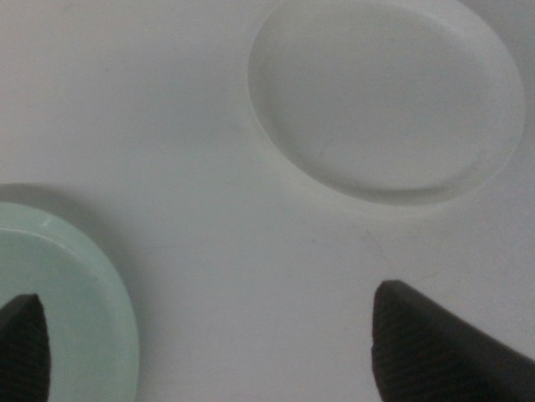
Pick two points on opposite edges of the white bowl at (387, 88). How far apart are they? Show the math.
True size ≈ 19.0 cm
Opposite edges: (249, 90), (522, 90)
Size in pixels = 522 - 249 = 273 px
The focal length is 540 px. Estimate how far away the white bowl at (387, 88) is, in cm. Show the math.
Depth = focal length · true size / size in pixels = 540 · 19.0 / 273 = 37.6 cm
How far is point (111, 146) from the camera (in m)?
0.363
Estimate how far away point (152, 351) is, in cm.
30.8
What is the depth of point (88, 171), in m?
0.355
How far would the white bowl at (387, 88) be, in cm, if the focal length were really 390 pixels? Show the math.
Depth = focal length · true size / size in pixels = 390 · 19.0 / 273 = 27.1 cm
